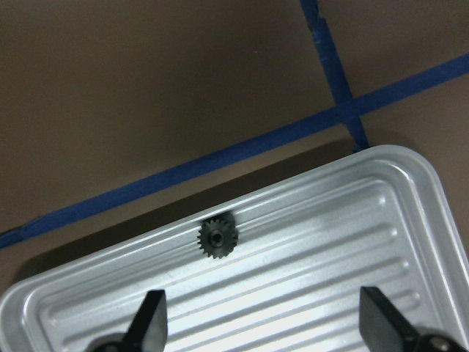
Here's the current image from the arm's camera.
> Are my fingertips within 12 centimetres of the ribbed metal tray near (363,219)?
yes
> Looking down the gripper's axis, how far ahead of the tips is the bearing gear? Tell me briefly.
Roughly 4 centimetres ahead of the tips.
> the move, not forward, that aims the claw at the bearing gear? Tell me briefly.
Approximately 2 centimetres left and 2 centimetres up.
